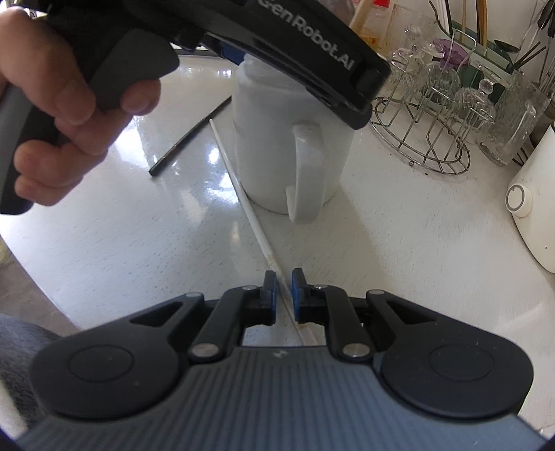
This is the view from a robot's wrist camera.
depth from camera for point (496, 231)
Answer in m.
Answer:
Depth: 0.216 m.
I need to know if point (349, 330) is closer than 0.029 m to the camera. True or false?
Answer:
False
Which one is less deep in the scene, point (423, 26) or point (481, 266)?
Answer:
Point (481, 266) sits closer.
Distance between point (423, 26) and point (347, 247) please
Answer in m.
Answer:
Roughly 0.376 m in a straight line.
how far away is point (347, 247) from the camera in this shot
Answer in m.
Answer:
Point (347, 247) sits about 0.188 m away.
